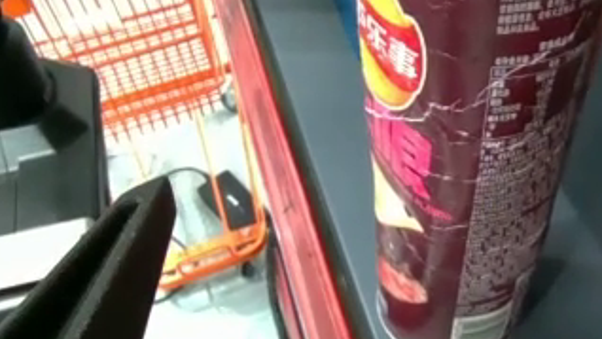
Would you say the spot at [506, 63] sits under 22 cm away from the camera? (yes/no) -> yes
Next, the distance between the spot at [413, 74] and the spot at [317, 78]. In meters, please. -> roughly 0.274 m
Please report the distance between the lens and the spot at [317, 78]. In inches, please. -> roughly 16.5 in
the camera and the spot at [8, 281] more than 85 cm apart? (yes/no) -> no
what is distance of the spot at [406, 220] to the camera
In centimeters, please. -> roughly 19.6 cm
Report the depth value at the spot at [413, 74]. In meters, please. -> roughly 0.149 m
